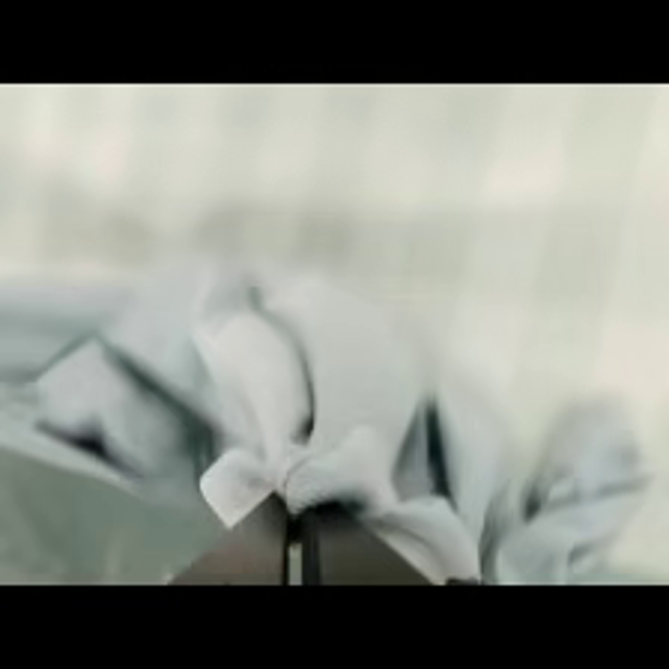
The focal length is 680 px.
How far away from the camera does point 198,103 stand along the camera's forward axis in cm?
42.5

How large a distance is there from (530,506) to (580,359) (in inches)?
3.12

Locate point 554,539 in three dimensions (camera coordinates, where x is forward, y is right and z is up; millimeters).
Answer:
(339, 130, -83)

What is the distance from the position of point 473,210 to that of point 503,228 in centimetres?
2.0

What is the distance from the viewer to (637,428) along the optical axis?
338 mm

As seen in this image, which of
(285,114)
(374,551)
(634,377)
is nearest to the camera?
(374,551)

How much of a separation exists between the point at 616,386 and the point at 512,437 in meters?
0.057

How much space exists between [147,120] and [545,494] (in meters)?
0.321

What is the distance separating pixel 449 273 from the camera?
37.9 cm

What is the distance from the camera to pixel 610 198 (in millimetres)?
346

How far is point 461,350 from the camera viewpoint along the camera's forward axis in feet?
1.209

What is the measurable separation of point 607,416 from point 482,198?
13.3cm

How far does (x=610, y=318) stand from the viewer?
1.138 ft

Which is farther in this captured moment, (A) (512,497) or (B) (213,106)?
(B) (213,106)

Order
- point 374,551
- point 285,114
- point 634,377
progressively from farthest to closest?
point 285,114 → point 634,377 → point 374,551

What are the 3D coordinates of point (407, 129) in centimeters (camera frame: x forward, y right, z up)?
(39.2, 6.7, 13.9)

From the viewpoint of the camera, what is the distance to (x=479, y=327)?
14.55 inches

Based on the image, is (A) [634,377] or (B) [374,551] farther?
(A) [634,377]

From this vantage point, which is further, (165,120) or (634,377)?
(165,120)

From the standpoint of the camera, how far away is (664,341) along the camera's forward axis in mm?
337

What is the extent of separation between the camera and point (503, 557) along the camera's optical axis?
34.1 centimetres

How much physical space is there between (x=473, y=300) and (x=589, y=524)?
128 mm

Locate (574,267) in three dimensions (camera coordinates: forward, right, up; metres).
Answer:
(0.354, 0.147, 0.054)
